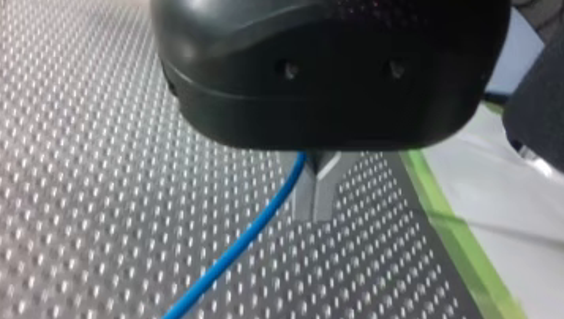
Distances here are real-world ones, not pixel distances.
Can you measure the spot at x=349, y=232 to the spot at x=561, y=76? Use a full sentence. A straight line from the spot at x=349, y=232 to the spot at x=561, y=76 would be 627 mm long.
Pick the nearer of the spot at x=561, y=76 and the spot at x=38, y=291. Use a full sentence. In the depth comparison of the spot at x=561, y=76 and the spot at x=38, y=291, the closer one is the spot at x=38, y=291.
please estimate depth for the spot at x=349, y=232
Use a full sentence. Relative to the camera, the spot at x=349, y=232 sits at a depth of 460 mm.
which is nearer, the spot at x=364, y=283 or the spot at x=482, y=105
Use a full sentence. Comparing the spot at x=364, y=283 and the spot at x=482, y=105, the smaller distance from the camera belongs to the spot at x=364, y=283.
Judge whether the spot at x=54, y=133 lies more than 750 mm away from the camera. Return a boolean. false
What is the true 3D distance from the spot at x=171, y=169 to the spot at x=364, y=283? Use a full sentence. The Euclidean distance from the spot at x=171, y=169 to the spot at x=364, y=283 measures 205 mm.
